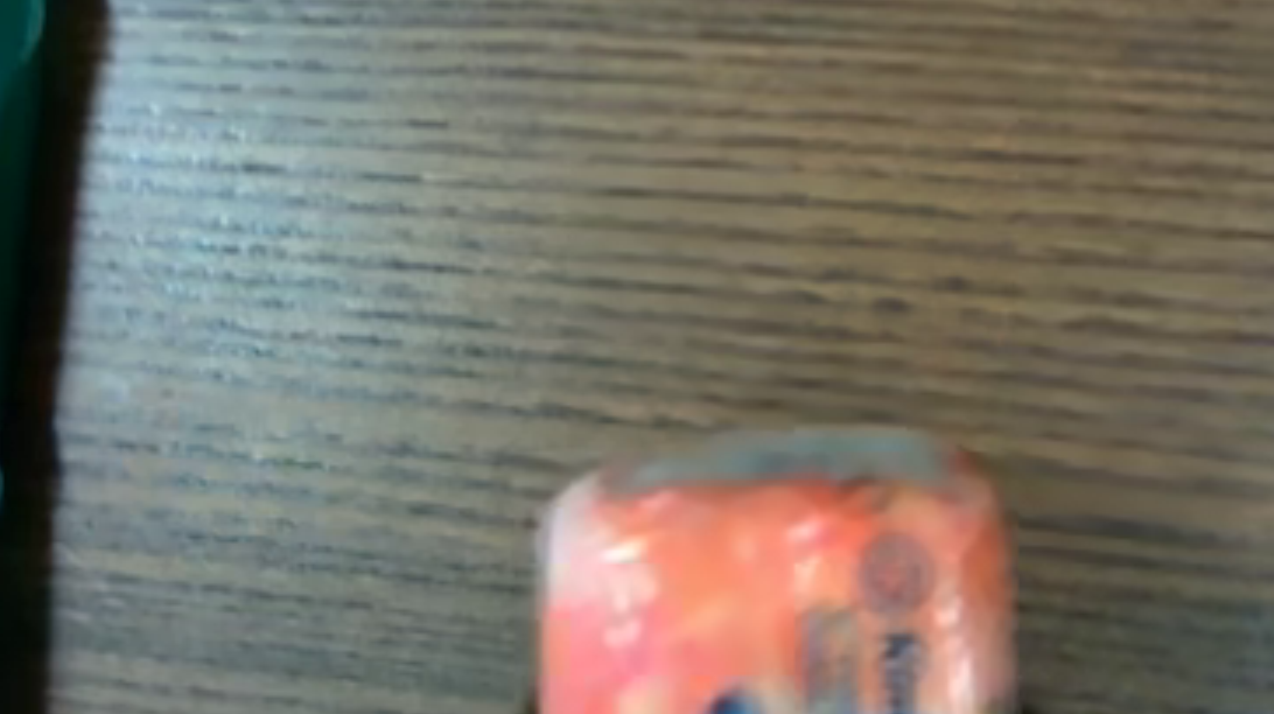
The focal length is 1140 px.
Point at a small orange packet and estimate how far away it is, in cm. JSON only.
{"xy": [778, 666], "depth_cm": 6.2}
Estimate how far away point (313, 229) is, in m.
0.119
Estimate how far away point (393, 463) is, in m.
0.116
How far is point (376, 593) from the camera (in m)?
0.116
